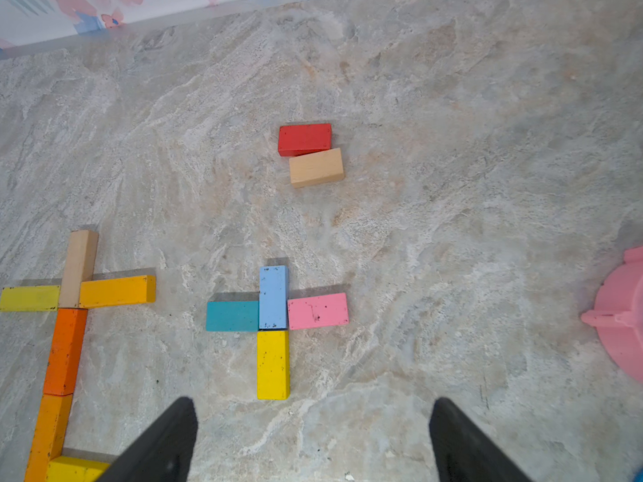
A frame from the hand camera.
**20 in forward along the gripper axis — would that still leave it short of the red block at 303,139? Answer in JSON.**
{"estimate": false}

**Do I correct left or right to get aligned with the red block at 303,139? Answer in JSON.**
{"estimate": "left"}

